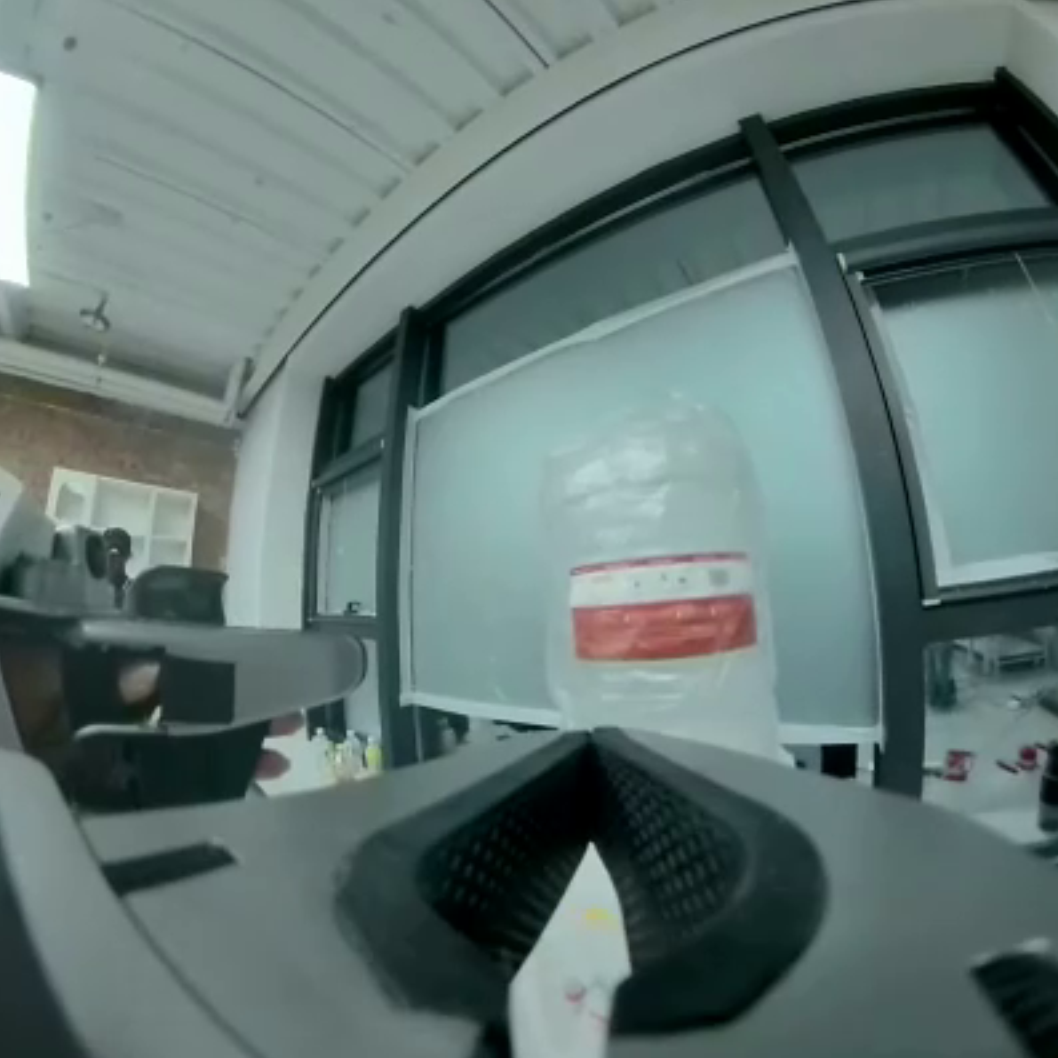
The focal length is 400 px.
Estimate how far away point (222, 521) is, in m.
2.351
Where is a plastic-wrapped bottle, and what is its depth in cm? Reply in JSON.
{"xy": [662, 614], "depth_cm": 36.3}
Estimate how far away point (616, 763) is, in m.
0.093
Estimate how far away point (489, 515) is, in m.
1.336
